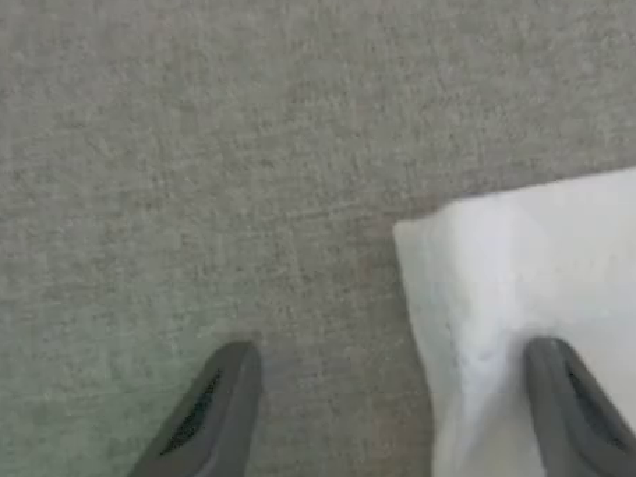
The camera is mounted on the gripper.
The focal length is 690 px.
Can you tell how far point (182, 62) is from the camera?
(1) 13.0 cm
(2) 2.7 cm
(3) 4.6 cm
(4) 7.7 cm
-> (1)
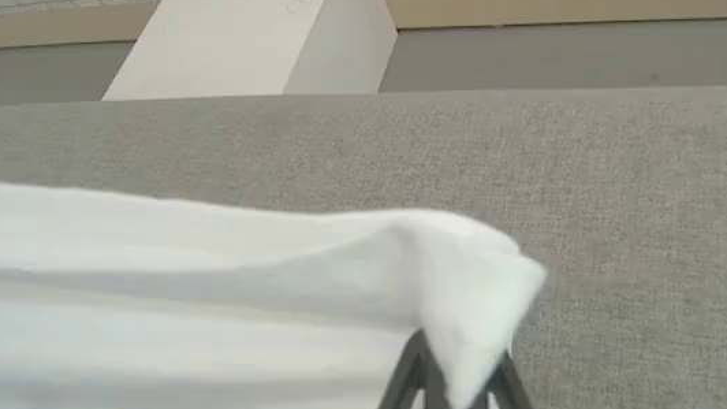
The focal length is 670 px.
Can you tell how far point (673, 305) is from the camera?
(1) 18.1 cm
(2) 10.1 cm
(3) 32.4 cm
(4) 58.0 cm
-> (1)
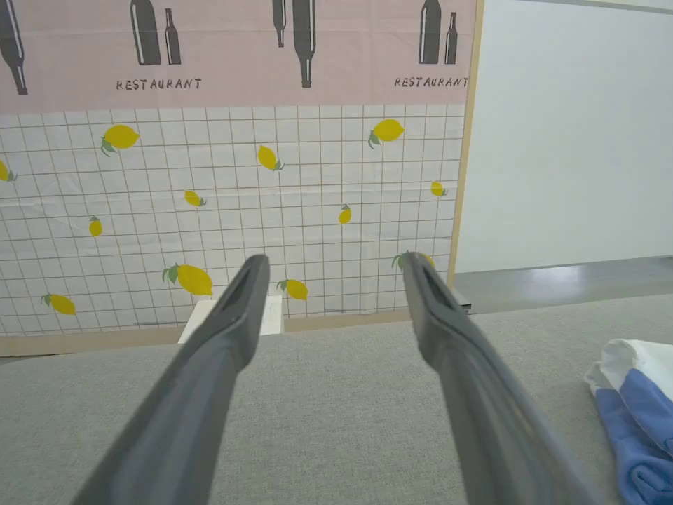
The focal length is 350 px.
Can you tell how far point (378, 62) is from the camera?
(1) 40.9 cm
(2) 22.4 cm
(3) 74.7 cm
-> (3)
